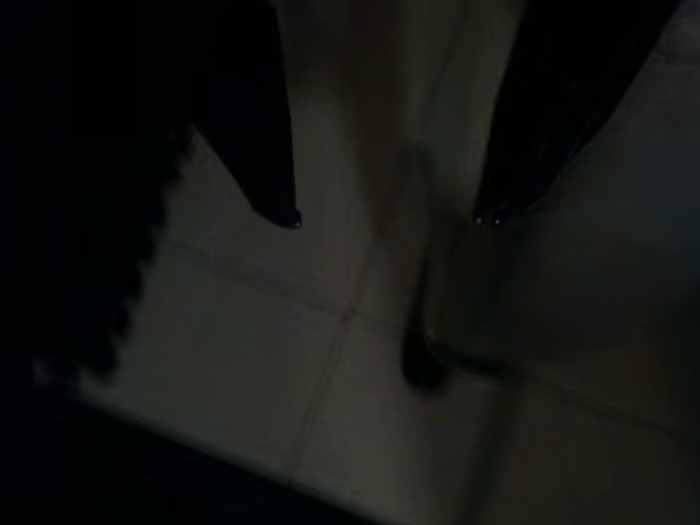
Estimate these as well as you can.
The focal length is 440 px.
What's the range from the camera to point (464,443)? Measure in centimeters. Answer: approx. 60 centimeters
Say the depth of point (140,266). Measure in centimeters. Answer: approx. 68 centimeters
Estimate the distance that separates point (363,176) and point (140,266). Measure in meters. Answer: approx. 0.38 meters
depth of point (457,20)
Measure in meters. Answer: approx. 0.73 meters
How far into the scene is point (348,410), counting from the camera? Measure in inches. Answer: approx. 24 inches
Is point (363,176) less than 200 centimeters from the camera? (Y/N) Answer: Y
